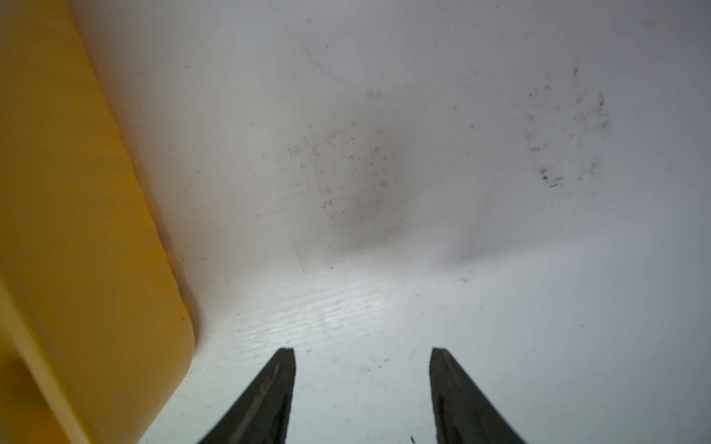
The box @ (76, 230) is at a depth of 8.5 cm.
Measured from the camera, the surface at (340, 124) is 11.3 cm away.
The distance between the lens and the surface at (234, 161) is 11.9 cm.
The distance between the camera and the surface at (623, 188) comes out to 11.4 cm.
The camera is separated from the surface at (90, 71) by 10.8 cm.
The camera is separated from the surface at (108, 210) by 9.8 cm.
